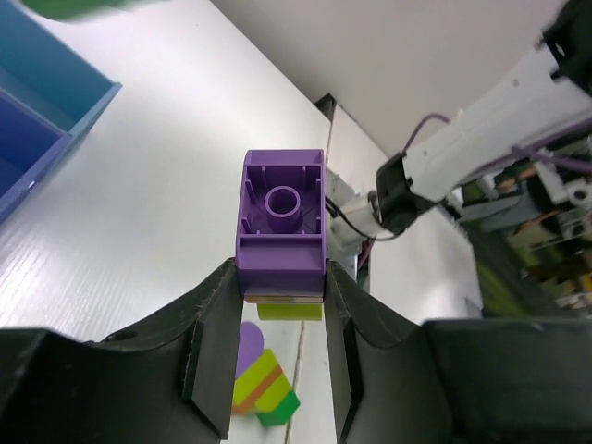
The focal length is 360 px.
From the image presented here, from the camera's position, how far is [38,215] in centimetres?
29.0

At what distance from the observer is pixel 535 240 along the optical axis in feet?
13.760

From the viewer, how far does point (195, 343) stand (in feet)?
0.257

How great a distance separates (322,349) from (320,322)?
34 mm

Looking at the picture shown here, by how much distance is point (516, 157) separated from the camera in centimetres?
39.5

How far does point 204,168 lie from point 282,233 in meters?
0.321

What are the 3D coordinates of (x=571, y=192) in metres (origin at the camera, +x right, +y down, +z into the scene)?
(0.576, -0.062, 0.760)

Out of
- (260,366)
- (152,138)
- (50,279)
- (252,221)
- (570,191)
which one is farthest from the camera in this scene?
(570,191)

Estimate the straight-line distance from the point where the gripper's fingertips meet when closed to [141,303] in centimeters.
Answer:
22.7

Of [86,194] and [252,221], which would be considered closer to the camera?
[252,221]

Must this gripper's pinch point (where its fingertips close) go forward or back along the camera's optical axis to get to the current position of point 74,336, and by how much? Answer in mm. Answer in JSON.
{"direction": "forward", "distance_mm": 128}

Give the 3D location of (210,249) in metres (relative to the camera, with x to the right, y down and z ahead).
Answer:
(-0.098, 0.030, 0.400)

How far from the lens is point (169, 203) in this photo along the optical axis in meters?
0.383

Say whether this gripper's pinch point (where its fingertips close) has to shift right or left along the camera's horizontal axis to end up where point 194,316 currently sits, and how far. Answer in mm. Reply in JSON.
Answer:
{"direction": "left", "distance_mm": 19}

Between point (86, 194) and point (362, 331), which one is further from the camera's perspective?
point (86, 194)

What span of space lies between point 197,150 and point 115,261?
0.575 ft

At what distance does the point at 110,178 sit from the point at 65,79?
0.092 meters

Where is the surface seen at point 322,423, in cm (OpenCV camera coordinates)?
(2.6, 23.2, 41.5)

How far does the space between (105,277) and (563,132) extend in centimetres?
45.5

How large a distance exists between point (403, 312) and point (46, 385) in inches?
25.82

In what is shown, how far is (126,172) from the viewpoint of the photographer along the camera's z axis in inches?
14.17

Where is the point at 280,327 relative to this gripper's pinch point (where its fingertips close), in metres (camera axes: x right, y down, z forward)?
(-0.016, 0.107, 0.281)

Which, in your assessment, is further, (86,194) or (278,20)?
(278,20)

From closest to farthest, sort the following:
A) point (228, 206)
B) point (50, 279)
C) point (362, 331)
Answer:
1. point (362, 331)
2. point (50, 279)
3. point (228, 206)

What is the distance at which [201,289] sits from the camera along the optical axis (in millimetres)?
110

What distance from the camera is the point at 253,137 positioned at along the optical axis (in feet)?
1.729

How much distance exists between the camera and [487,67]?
0.656 m
